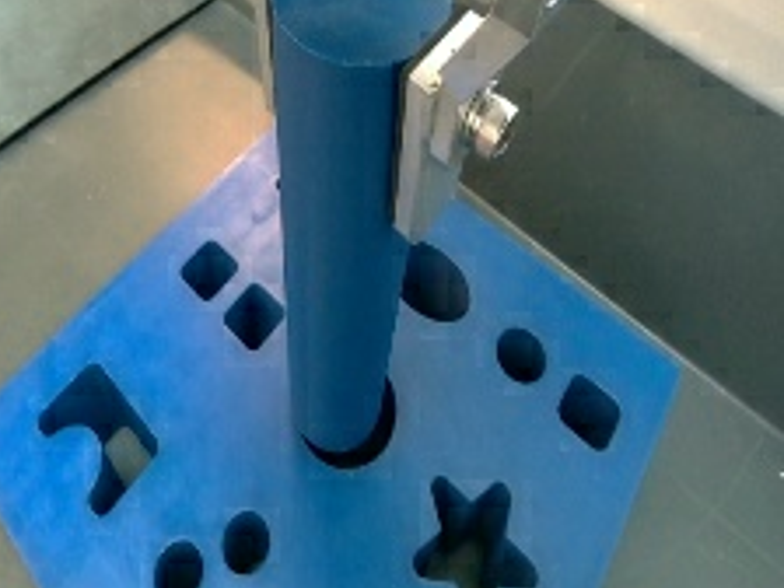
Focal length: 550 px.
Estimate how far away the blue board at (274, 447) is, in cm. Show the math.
True size ≈ 24.6 cm
Edges: (40, 358), (602, 574)
Size in the image = √((602 − 40)² + (574 − 358)²) = 602 px
Distance = focal length × true size ÷ size in the image = 550 × 24.6 ÷ 602 = 22.5 cm
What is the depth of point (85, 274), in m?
0.336
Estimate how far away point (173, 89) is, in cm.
42.0
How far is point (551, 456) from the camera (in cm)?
22.7
